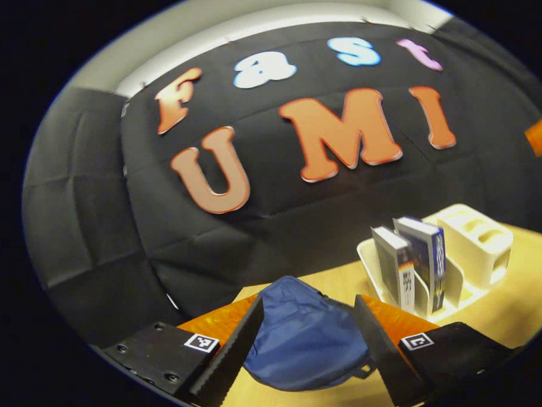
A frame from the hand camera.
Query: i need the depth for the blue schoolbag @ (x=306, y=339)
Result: Depth: 33.3 centimeters.
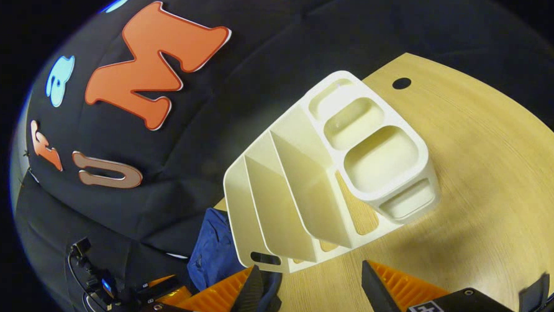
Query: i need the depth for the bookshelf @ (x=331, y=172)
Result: Depth: 42.5 centimeters.
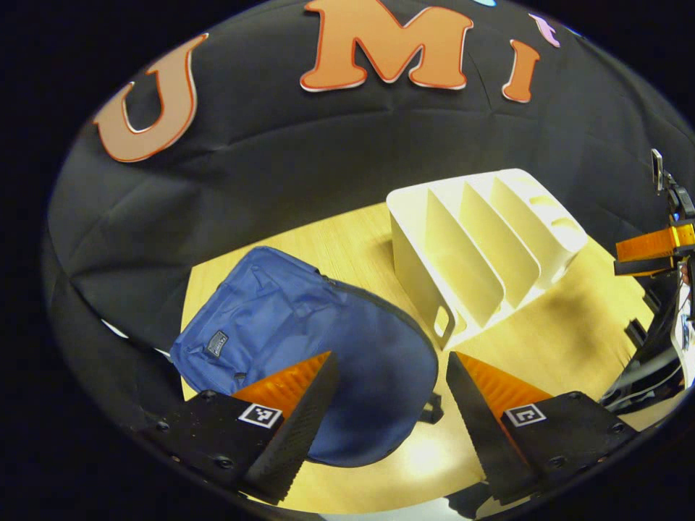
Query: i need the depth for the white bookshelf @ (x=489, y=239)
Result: Depth: 39.4 centimeters.
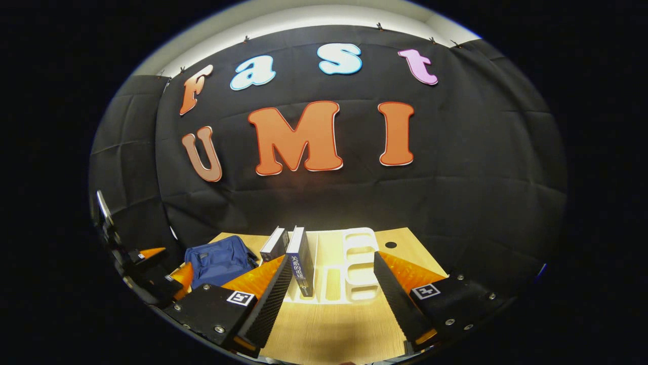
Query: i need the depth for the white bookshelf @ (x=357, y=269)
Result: Depth: 35.5 centimeters.
